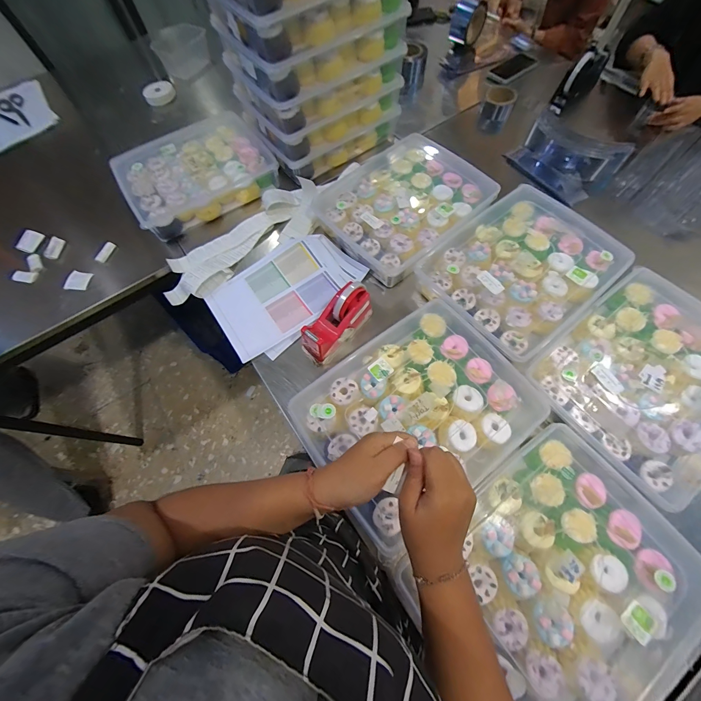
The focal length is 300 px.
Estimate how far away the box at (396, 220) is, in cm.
73.4
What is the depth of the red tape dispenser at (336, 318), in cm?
59.9
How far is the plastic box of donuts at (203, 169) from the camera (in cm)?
81.1
